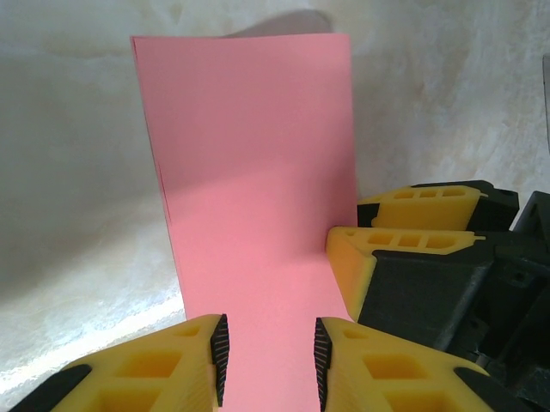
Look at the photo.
Report the point-to-point distance between point (463,142) and point (62,261). I need it in m. Round it.
Answer: 0.28
Okay, point (270,302) versus point (198,312): which one's closer to the camera?
Answer: point (198,312)
Give me the depth of point (92,311). I need it in m. Round it.
Answer: 0.11
Camera distance of point (62,261), in m? Round it.
Answer: 0.10
Guess how far point (58,245) is from the lens. I need it in m. Round it.
Answer: 0.10
How far away does point (463,142) sit from the point where this was shot, in m? Round it.
Answer: 0.26
